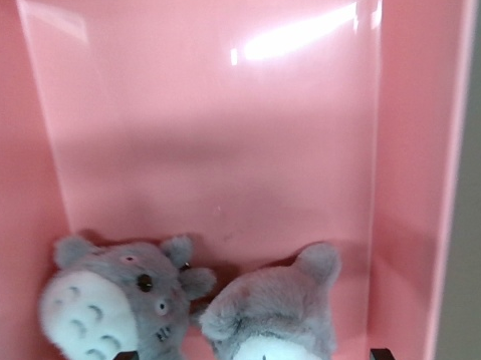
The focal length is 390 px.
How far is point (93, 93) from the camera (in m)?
0.248
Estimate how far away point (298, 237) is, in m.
0.284
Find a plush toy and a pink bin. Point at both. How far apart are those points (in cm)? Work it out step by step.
Plush toy: at (121, 298), depth ≈ 23.5 cm
Pink bin: at (263, 115), depth ≈ 25.3 cm
Difference across the image ≈ 14.4 cm
Depth difference = 25.3 - 23.5 = 1.8 cm
Total distance = sqrt(difference across the image^2 + depth difference^2) = sqrt(14.4^2 + 1.8^2) = 14.5 cm
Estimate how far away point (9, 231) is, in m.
0.227
